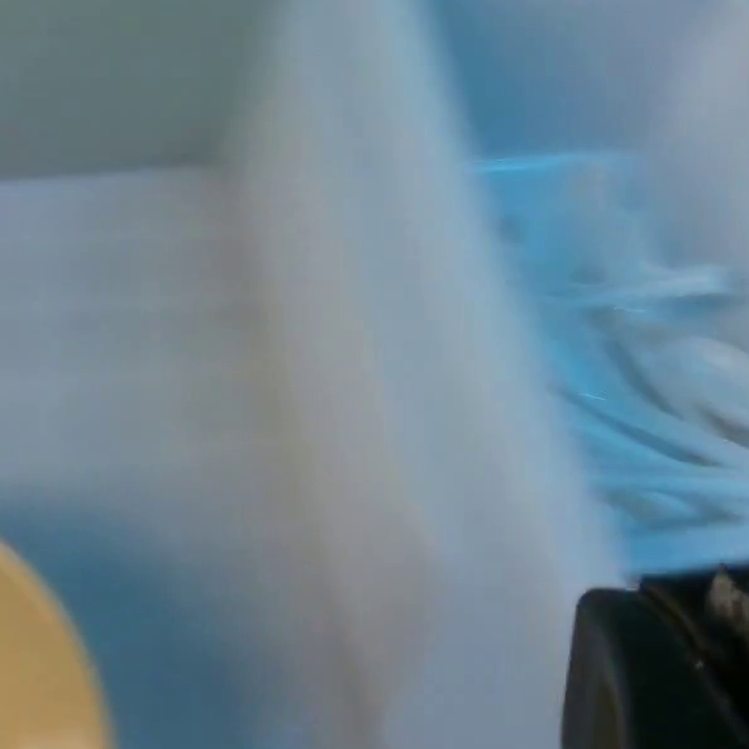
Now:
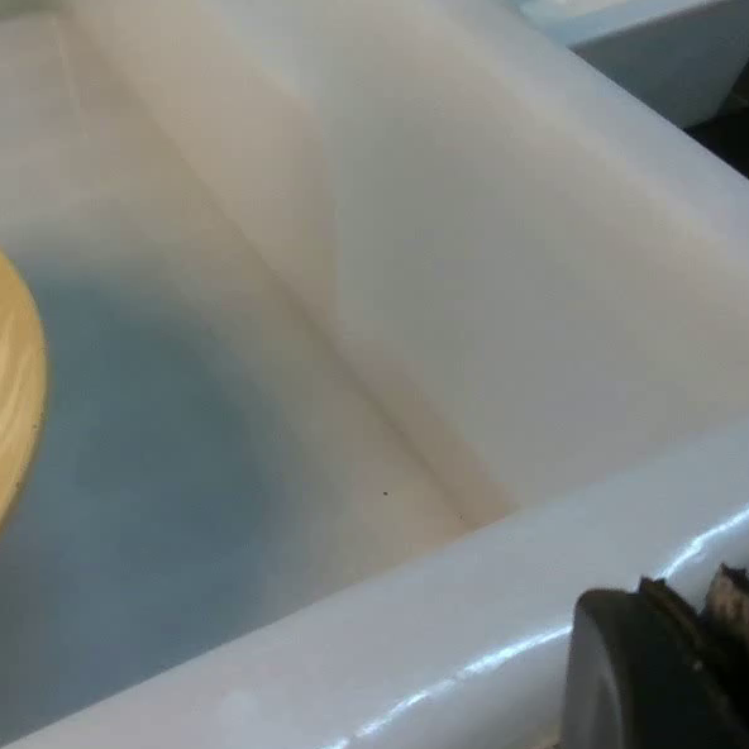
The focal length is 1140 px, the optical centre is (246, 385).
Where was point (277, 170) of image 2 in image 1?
[406, 566]
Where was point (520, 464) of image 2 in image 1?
out of view
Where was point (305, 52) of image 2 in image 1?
[481, 538]
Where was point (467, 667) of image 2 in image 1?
out of view
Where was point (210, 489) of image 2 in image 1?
out of view
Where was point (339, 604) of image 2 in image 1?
out of view
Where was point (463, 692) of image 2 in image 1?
out of view
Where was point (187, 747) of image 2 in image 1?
out of view
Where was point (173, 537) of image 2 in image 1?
out of view
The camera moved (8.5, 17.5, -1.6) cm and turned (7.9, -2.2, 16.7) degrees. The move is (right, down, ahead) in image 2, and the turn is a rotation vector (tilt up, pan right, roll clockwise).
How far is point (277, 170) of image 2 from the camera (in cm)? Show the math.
Match in image 1: (406, 566)
Lens distortion: small
With the camera's turn undone = (406, 566) rotated by (-7.9, 2.2, -16.7) degrees = (526, 668)
Shift in y = 668 - 170 = 498 px
Pixels from centre = 668 - 385 = 283 px
Depth = (focal length * move down - pixels from centre * move ahead) / shift = (1140 * 17.5 - 283 * (-1.6)) / 498 = (19950 - (-452.8)) / 498 = 20402.8 / 498 = 41.0 cm
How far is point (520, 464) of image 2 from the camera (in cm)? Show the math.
Match in image 1: out of view, so can't triangulate
Estimated depth ~ 32.0 cm
